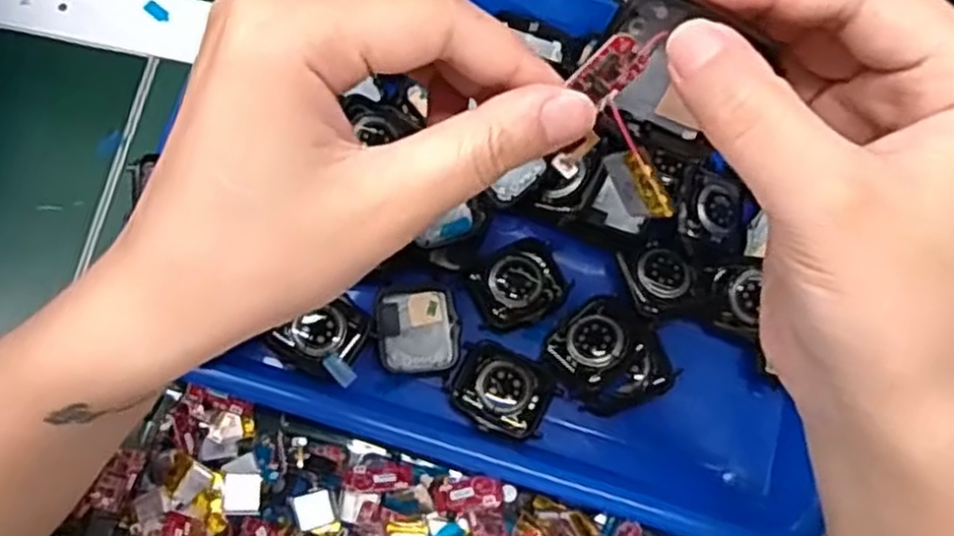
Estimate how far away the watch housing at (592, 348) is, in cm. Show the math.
Edge pixels: (563, 380), (632, 311)
Physical span ≈ 4.4 cm
Span in pixels = sqrt((632 - 563)^2 + (380 - 311)^2) = 98 px
Focal length ≈ 790 px
Depth = focal length * physical span / span in pixels = 790 * 4.4 / 98 = 35.5 cm
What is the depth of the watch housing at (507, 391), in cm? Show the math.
Edge pixels: (452, 371), (545, 413)
Physical span ≈ 4.6 cm
Span in pixels = sqrt((545 - 452)^2 + (413 - 371)^2) = 102 px
Depth = focal length * physical span / span in pixels = 790 * 4.6 / 102 = 35.6 cm
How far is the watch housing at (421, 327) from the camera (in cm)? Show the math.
Edge pixels: (375, 332), (459, 332)
Physical span ≈ 3.8 cm
Span in pixels = 459 - 375 = 84 px
Depth = focal length * physical span / span in pixels = 790 * 3.8 / 84 = 35.7 cm
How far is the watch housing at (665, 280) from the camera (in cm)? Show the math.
Edge pixels: (623, 275), (703, 275)
Physical span ≈ 3.7 cm
Span in pixels = 703 - 623 = 80 px
Depth = focal length * physical span / span in pixels = 790 * 3.7 / 80 = 36.5 cm
